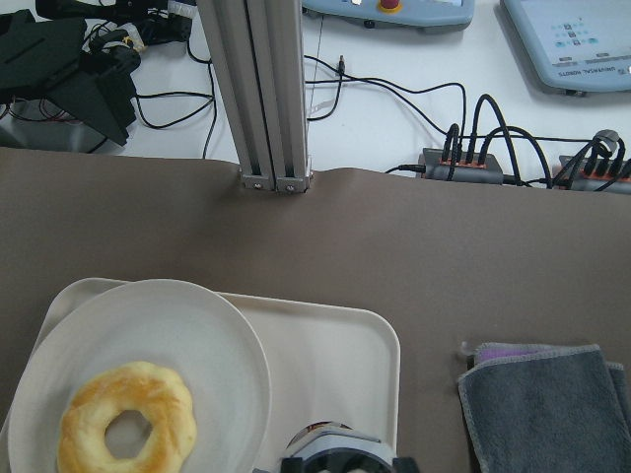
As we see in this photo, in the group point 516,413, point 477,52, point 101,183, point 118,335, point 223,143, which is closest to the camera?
point 516,413

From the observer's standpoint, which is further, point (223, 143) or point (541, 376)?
point (223, 143)

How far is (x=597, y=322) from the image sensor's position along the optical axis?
402mm

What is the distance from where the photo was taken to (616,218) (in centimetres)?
44.7

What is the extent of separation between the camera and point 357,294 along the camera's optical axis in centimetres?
41.5

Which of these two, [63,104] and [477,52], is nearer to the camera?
[63,104]

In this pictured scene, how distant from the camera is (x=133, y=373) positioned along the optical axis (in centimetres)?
35.5

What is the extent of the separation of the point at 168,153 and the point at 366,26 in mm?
366

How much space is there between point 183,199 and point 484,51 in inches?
20.14

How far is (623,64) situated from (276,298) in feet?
1.965

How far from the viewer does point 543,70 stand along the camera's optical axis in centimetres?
64.1

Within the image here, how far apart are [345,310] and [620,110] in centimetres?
52.1

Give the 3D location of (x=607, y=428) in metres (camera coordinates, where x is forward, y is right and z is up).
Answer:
(0.355, 0.227, -0.147)

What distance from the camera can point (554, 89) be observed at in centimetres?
65.6

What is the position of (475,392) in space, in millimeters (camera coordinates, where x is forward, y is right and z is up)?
(369, 129, -124)

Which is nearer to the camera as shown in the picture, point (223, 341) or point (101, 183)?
point (223, 341)

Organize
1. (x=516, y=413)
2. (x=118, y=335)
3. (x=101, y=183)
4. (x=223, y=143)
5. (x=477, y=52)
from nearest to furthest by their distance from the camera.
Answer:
(x=516, y=413)
(x=118, y=335)
(x=101, y=183)
(x=223, y=143)
(x=477, y=52)

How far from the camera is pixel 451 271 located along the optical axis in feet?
1.391

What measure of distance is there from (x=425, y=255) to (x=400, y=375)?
0.114 metres

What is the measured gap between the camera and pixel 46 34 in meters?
0.513

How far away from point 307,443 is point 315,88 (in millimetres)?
528

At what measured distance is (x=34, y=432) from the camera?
35.4 cm

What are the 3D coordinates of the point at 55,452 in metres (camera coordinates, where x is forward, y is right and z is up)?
(0.353, -0.201, -0.165)
